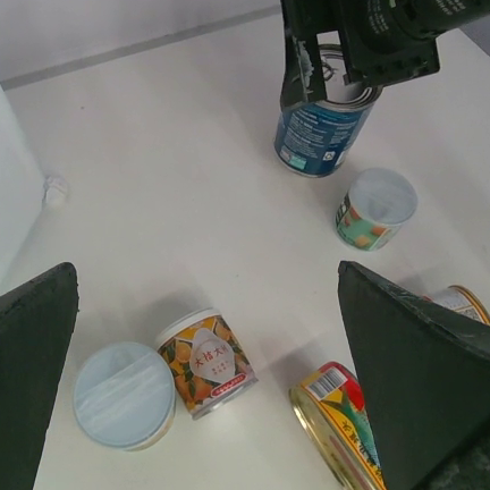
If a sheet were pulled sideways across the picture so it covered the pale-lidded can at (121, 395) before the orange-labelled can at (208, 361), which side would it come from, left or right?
Left.

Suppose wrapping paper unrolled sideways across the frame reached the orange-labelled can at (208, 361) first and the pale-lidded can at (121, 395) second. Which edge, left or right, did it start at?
Right.

